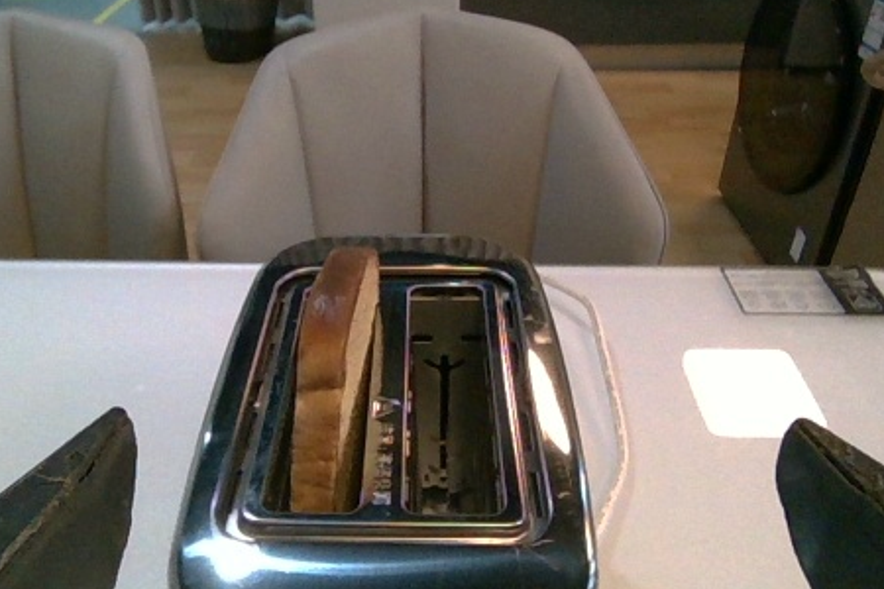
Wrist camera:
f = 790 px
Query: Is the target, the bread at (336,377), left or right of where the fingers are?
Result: left
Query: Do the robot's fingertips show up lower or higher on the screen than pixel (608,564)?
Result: higher
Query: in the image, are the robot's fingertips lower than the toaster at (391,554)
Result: no
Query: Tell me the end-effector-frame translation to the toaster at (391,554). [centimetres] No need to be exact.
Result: 1 to the left, 15 down, 11 forward
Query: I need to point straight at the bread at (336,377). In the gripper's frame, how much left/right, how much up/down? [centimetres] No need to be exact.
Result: 3 to the left, 12 down
